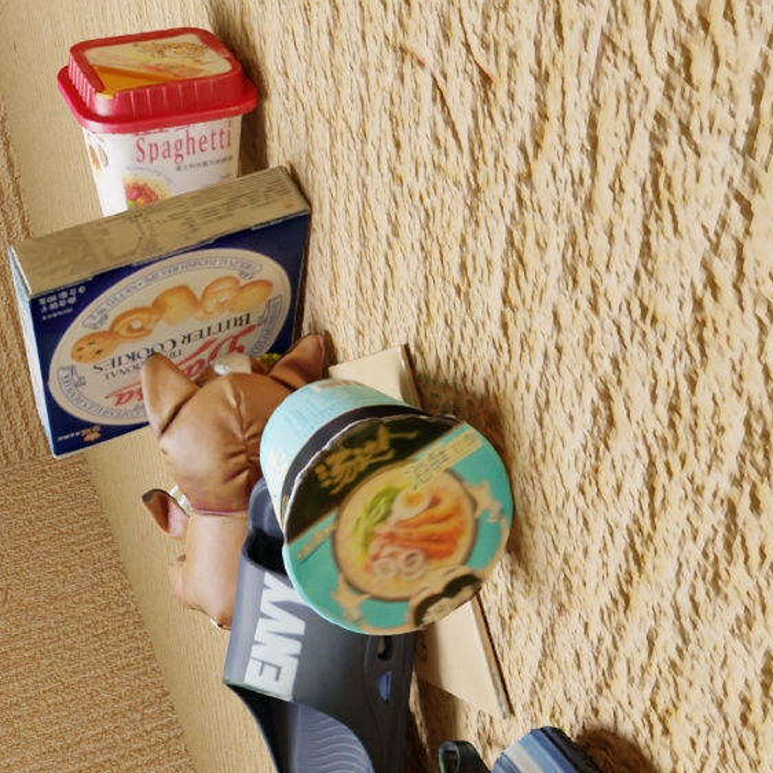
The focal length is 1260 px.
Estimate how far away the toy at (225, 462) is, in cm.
84.6
